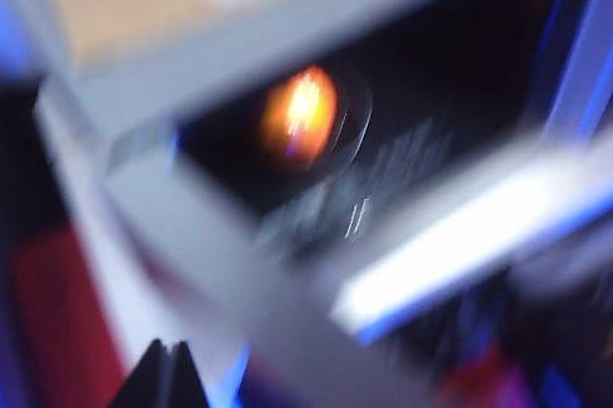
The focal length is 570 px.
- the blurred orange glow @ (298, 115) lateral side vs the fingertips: right
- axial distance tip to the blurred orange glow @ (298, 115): 0.357 metres
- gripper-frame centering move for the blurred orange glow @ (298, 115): 0.068 metres to the right / 0.147 metres down
